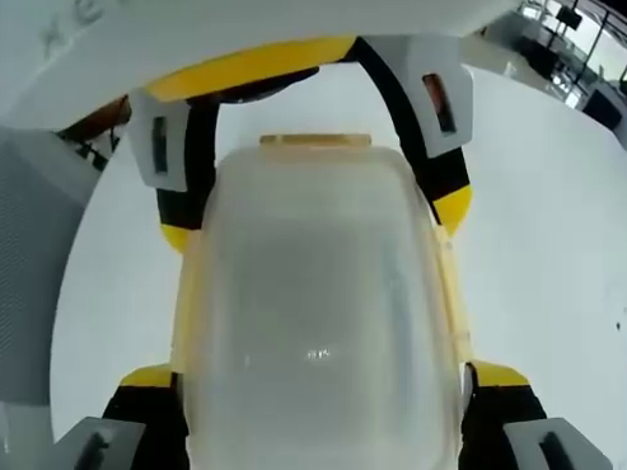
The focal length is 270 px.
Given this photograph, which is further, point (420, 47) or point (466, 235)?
point (466, 235)

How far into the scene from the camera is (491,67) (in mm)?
1914

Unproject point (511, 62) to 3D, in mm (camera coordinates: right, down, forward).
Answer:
(2491, -2214, 2156)

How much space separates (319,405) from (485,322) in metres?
0.133

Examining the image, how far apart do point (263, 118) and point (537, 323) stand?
0.327m

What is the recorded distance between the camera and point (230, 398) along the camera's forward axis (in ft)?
0.379

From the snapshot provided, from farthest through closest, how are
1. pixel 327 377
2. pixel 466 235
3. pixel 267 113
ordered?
1. pixel 267 113
2. pixel 466 235
3. pixel 327 377

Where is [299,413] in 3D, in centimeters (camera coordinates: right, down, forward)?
(-0.8, 9.2, 11.5)

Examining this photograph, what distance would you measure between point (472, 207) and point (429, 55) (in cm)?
18.4

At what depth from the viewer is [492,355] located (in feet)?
0.485

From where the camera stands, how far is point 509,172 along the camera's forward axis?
23.6 cm

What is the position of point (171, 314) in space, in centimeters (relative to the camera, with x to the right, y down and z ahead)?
(-10.1, 5.6, 16.4)

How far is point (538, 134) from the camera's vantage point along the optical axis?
0.941ft

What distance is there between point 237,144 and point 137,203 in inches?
4.39

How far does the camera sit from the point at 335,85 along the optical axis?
0.976 ft

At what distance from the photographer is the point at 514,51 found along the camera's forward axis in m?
2.370

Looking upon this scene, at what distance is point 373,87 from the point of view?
300mm

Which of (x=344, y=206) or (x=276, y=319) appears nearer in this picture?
(x=276, y=319)

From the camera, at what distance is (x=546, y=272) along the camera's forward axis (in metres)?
0.177

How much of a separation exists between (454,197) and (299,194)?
3.92 inches

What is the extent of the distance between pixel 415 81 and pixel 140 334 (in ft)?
0.708

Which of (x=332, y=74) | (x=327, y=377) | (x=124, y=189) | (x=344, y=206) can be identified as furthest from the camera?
(x=332, y=74)

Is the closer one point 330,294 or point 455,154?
point 455,154
